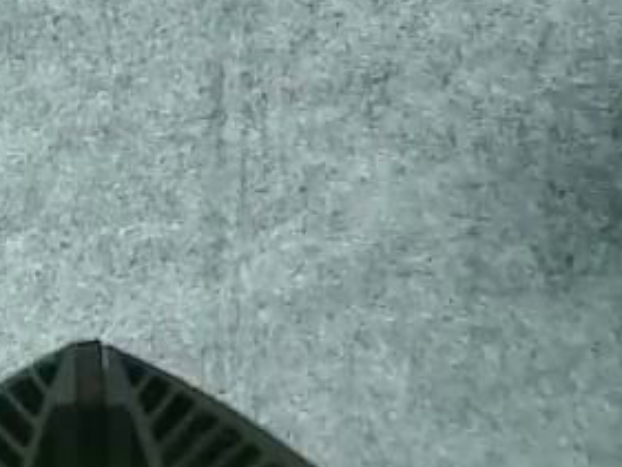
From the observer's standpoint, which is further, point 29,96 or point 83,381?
point 29,96

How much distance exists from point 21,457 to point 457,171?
144mm

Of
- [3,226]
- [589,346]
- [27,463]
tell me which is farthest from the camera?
[3,226]

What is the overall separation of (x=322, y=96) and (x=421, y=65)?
23 mm

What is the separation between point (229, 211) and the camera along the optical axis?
235mm

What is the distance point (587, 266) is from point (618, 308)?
10 millimetres

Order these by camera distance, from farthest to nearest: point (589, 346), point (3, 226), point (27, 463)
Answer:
1. point (3, 226)
2. point (589, 346)
3. point (27, 463)

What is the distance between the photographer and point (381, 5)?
0.781 feet

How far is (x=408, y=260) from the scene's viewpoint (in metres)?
0.23

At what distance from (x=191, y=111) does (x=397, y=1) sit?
5.5 cm

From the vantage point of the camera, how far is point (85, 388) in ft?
0.40

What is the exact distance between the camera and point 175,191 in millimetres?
238

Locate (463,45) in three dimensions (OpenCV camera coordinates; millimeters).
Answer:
(34, -43, 233)

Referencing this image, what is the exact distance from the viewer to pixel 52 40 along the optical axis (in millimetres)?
251

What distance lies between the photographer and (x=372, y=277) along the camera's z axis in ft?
0.75

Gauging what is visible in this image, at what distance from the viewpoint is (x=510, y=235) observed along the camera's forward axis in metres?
0.23

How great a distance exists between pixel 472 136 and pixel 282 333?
0.06 meters

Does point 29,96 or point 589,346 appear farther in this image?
point 29,96

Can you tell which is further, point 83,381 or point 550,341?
point 550,341

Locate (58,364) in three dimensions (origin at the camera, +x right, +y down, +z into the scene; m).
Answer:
(-0.032, 0.017, 0.126)

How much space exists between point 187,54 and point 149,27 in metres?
0.01

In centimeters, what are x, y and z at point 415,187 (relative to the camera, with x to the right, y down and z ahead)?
(2.3, -1.1, 23.0)

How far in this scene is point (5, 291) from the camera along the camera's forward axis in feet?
0.79
